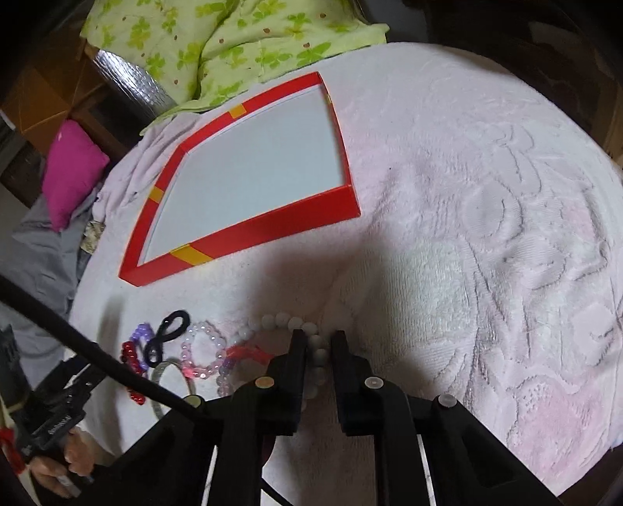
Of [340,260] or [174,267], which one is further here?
[174,267]

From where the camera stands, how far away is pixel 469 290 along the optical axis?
0.362 ft

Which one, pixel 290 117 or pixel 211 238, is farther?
pixel 290 117

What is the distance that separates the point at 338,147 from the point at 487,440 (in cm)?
21.9

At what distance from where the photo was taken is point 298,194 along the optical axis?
180mm

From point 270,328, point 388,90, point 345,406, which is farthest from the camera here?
point 388,90

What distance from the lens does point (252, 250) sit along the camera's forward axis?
17.7 centimetres

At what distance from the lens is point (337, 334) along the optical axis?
116 mm

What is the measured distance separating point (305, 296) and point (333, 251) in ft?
0.110

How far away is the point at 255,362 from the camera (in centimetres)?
13.0

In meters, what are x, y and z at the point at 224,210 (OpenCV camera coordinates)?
(-0.085, -0.060, 0.208)

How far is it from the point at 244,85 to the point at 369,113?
0.462 m

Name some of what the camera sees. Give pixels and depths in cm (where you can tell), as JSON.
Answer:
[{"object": "white bead bracelet", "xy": [280, 318]}, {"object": "shallow red box", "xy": [272, 230], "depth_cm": 16.1}]

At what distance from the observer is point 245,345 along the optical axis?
5.66 inches

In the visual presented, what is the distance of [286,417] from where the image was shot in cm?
6.9

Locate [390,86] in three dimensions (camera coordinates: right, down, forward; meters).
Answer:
(0.094, -0.238, 0.222)

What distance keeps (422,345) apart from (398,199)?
9.5 centimetres

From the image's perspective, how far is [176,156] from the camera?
319 millimetres
